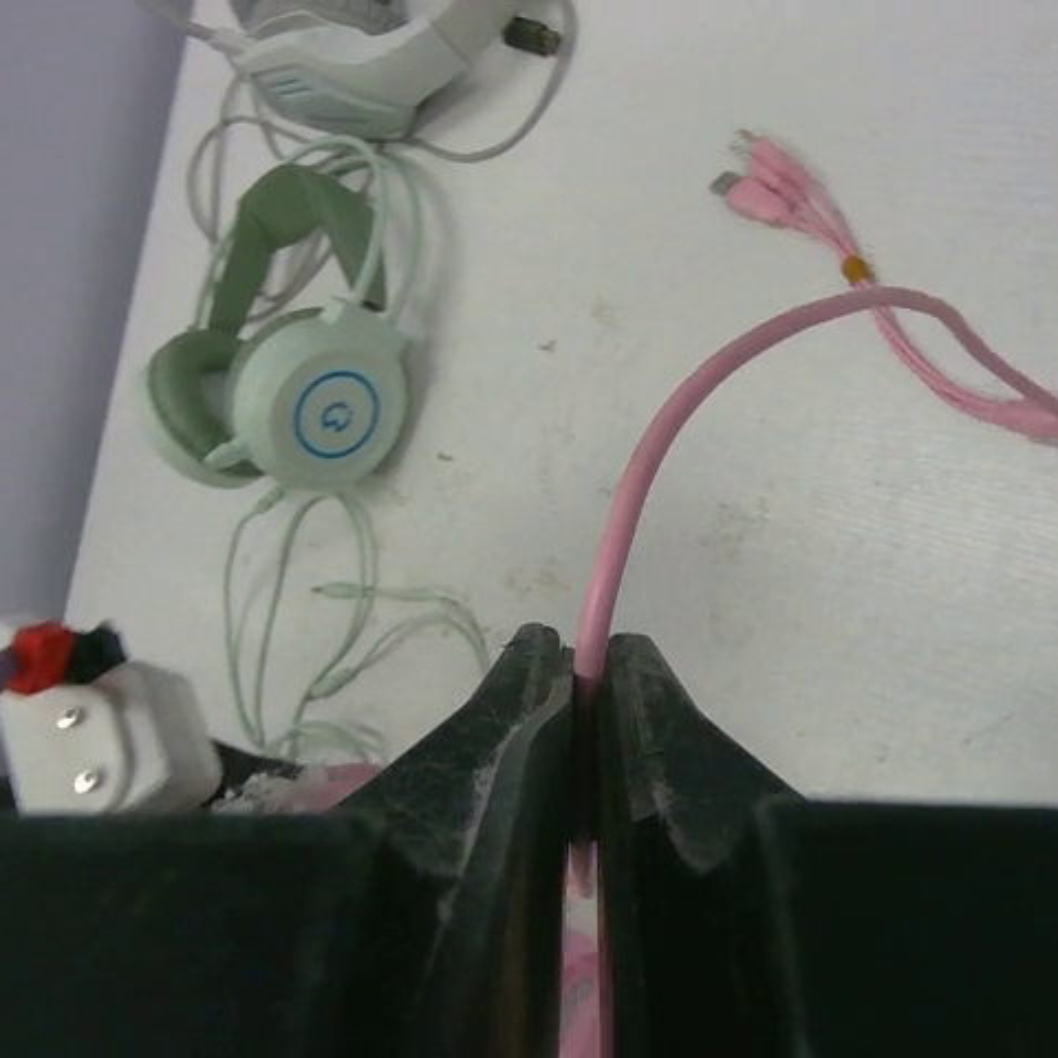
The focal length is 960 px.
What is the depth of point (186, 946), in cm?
3.0
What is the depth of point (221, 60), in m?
0.737
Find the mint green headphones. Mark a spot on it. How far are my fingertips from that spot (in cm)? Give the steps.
Where the fingertips would meet: at (584, 645), depth: about 14.9 cm
Mint green headphones: at (303, 428), depth: about 52.4 cm
Forward = object depth - fingertip depth = 52.4 - 14.9 = 37.5 cm
Right of the fingertips: about -16.2 cm
Down from the fingertips: about -7.2 cm
Straight-line distance = sqrt(forward^2 + right^2 + down^2) = sqrt(37.5^2 + (-16.2)^2 + (-7.2)^2) = 41.5 cm
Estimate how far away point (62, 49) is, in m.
0.727
